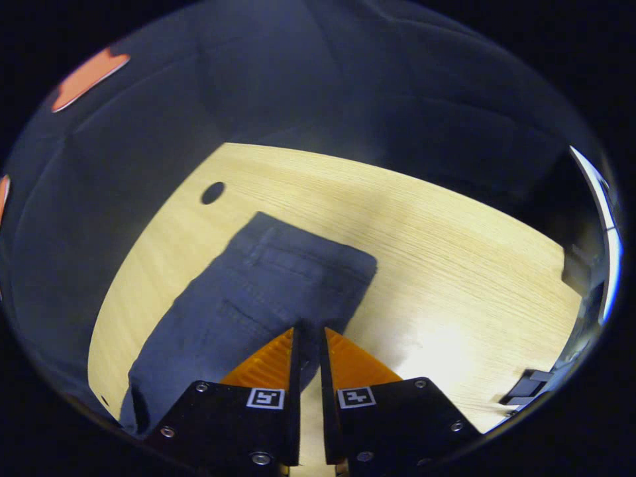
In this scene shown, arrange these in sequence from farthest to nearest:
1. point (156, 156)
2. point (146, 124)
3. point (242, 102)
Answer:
point (242, 102)
point (156, 156)
point (146, 124)

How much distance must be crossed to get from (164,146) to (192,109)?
12.1 centimetres

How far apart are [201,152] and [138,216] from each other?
243mm

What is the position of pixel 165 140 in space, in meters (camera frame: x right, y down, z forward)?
(-0.328, -0.251, 0.327)

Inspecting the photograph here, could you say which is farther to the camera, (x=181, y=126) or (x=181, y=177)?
(x=181, y=177)

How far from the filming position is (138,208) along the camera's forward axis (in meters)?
0.344

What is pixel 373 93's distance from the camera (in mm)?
388

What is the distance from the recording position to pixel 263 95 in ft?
1.340

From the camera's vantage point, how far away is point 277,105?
444 mm

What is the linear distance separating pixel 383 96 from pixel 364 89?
48mm

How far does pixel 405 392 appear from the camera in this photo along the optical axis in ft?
0.180

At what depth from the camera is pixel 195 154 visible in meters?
0.429

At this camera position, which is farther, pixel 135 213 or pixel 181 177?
pixel 181 177

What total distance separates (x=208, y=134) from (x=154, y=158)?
164 mm

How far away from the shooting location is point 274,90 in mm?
396

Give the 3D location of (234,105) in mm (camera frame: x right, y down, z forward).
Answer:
(-205, -396, 415)

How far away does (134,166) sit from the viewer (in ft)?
0.943
